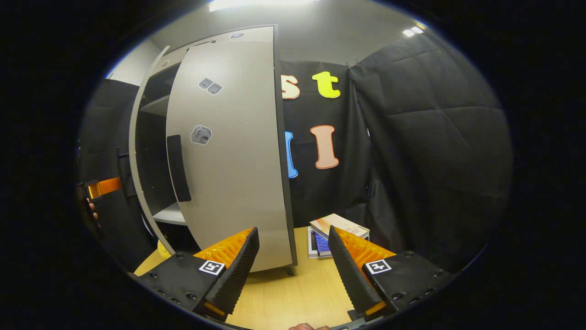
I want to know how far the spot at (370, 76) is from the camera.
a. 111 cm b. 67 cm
b
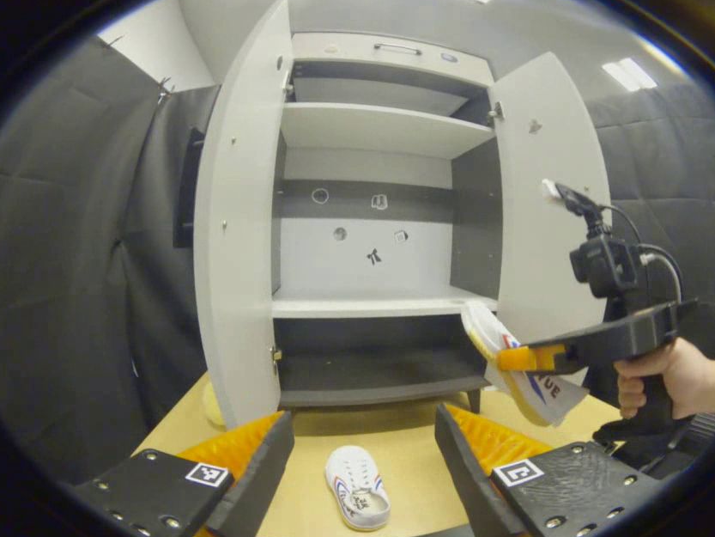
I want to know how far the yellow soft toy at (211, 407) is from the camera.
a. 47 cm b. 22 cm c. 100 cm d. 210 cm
a
